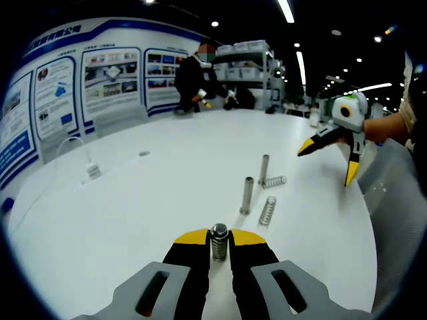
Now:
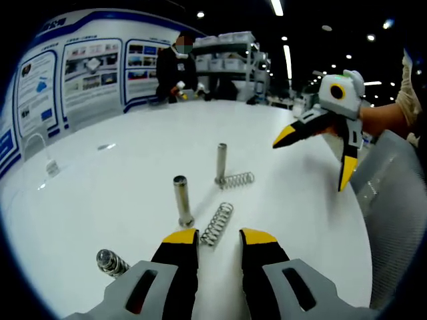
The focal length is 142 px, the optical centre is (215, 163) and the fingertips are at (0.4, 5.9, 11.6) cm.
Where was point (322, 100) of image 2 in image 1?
[334, 117]
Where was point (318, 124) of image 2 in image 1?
[331, 136]
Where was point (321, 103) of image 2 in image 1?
[333, 119]
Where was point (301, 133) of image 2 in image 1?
[318, 144]
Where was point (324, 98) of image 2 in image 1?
[336, 116]
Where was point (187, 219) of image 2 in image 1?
[247, 207]
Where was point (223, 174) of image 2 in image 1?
[264, 177]
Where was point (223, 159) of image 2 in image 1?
[266, 166]
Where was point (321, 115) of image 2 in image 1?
[333, 130]
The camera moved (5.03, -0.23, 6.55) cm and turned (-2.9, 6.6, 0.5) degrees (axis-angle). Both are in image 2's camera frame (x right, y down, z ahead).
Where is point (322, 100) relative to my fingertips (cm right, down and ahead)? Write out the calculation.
In image 1: (334, 117)
Lens distortion: too large to triangulate
Estimated depth ≈ 17.2 cm
Right of the camera ≈ 18.1 cm
Down from the camera ≈ -10.7 cm
Offset = (right, down, depth) - fingertips = (18.1, -10.7, 17.2) - (0.4, 5.9, 11.6) = (17.7, -16.6, 5.6) cm
Would the fingertips close on that exact spot? no
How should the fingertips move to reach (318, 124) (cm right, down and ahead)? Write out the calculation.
In image 1: (331, 136)
Lens distortion: too large to triangulate
Estimated depth ≈ 18.4 cm
Right of the camera ≈ 17.1 cm
Down from the camera ≈ -6.5 cm
Offset = (right, down, depth) - fingertips = (17.1, -6.5, 18.4) - (0.4, 5.9, 11.6) = (16.7, -12.4, 6.8) cm
Would the fingertips close on that exact spot? no
